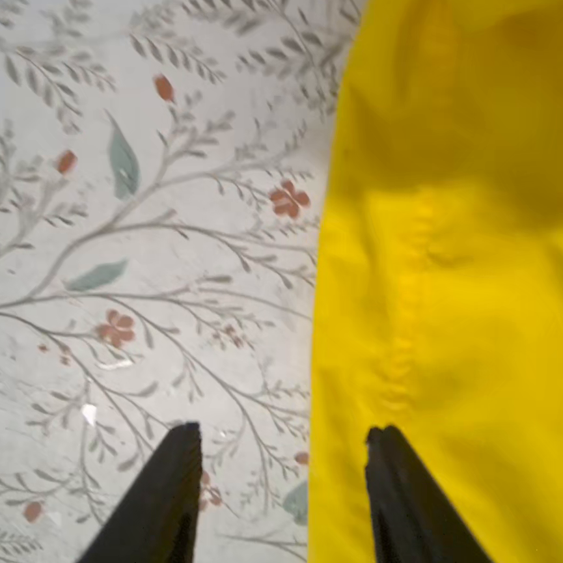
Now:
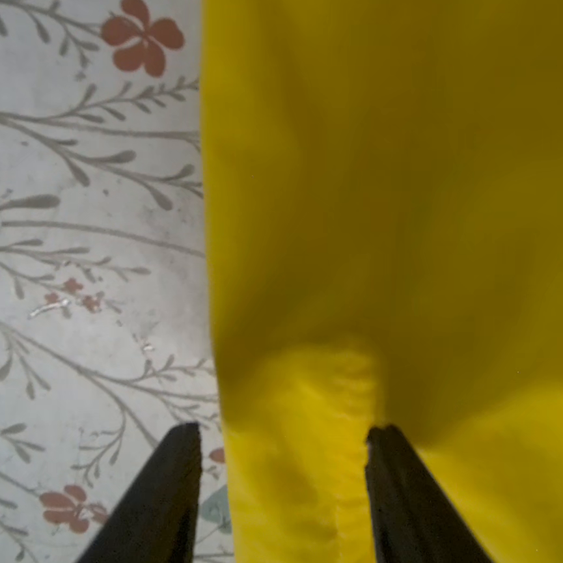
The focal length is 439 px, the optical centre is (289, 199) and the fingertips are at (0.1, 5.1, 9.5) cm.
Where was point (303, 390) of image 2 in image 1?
[360, 407]
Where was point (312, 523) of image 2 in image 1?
[361, 507]
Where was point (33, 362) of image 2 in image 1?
[197, 376]
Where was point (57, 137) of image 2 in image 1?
[238, 245]
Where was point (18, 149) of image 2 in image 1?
[216, 250]
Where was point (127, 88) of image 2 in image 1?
[277, 223]
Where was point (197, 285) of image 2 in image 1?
[301, 337]
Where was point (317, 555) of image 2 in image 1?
[364, 533]
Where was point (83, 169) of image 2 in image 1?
[248, 263]
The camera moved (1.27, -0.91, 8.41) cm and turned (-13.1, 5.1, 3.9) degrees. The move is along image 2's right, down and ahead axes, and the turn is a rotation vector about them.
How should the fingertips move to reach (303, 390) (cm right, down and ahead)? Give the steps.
In image 1: (360, 407)
Lens distortion: small, but non-square pixels can throw off triangulation
Estimated depth ~ 10.5 cm
Right of the camera ~ 0.3 cm
Down from the camera ~ 4.3 cm
From the fingertips = (right, down, depth) - fingertips = (0.3, 4.3, 10.5) - (0.1, 5.1, 9.5) = (0.2, -0.8, 1.0) cm
Between the fingers? maybe
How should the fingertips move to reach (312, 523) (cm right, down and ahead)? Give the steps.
In image 1: (361, 507)
Lens distortion: small
Without the rotation = (361, 507) rotated by (13.1, -5.1, -3.9) degrees = (330, 370)
Shift in y = 370 - 523 = -153 px
Pixels from centre = 370 - 199 = 171 px
Depth = (focal length * move down - pixels from centre * move ahead) / shift = (439 * (-0.91) - 171 * 8.41) / (-153) = (-399.49 - 1438.11) / (-153) = -1837.6 / (-153) = 12.0 cm
Right of the camera ~ 0.6 cm
Down from the camera ~ 8.3 cm
From the fingertips = (right, down, depth) - fingertips = (0.6, 8.3, 12.0) - (0.1, 5.1, 9.5) = (0.5, 3.2, 2.5) cm
Between the fingers? no
